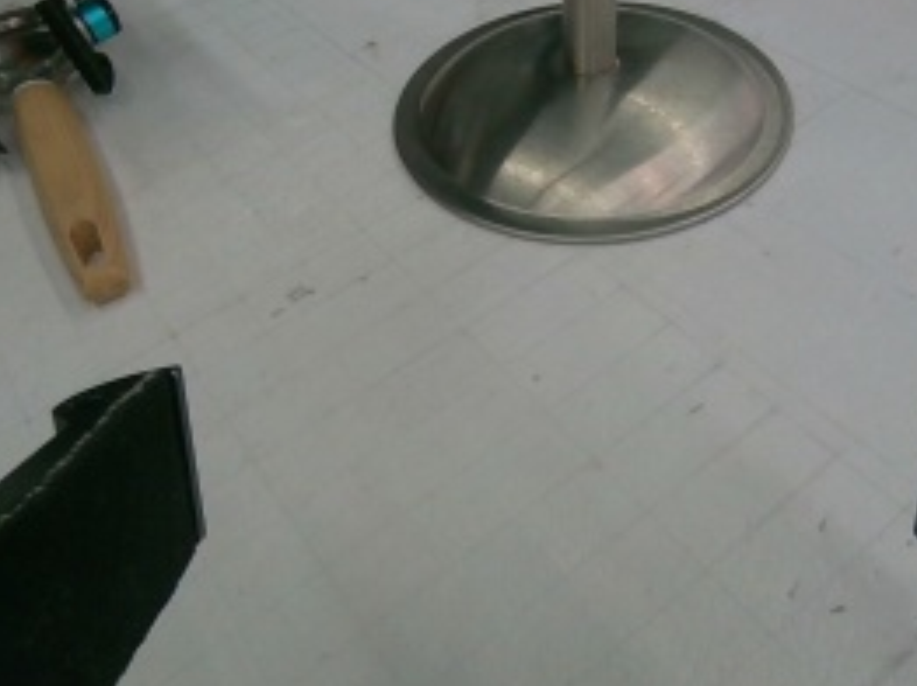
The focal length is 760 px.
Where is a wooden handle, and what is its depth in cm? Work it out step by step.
Pixel: (71, 183)
Edge pixels: (39, 201), (105, 179)
Size in the image = sqrt((105 - 39)^2 + (201 - 179)^2) = 70 px
Physical size ≈ 2.3 cm
Depth = focal length * physical size / size in the image = 760 * 2.3 / 70 = 25.0 cm
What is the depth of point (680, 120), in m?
0.270
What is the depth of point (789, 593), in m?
0.173
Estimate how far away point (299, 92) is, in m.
0.315
